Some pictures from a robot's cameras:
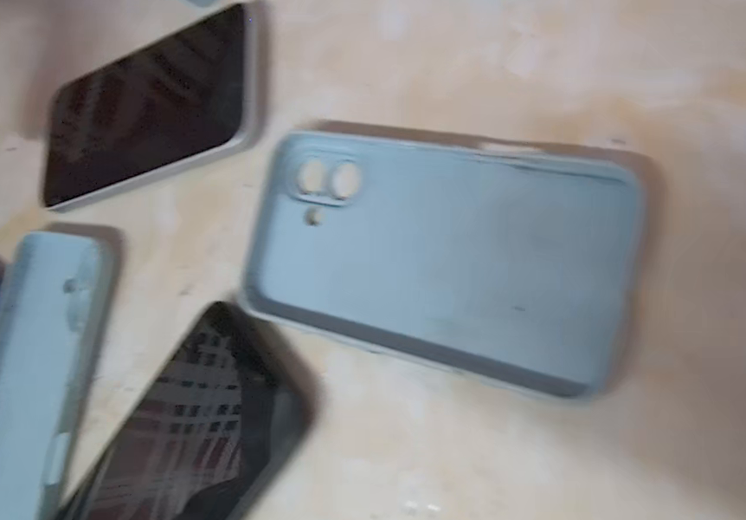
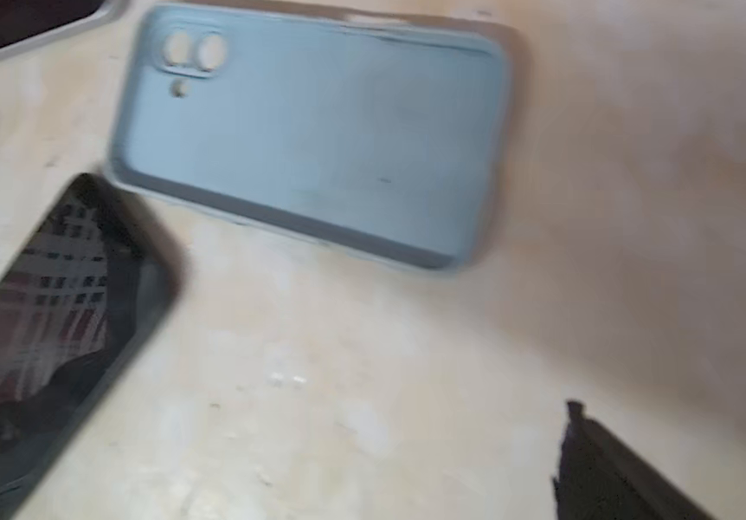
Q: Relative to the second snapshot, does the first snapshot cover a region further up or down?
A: up
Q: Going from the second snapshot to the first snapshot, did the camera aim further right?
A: no
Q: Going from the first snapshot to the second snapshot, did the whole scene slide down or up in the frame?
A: up
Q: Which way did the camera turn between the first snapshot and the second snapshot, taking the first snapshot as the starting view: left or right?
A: right
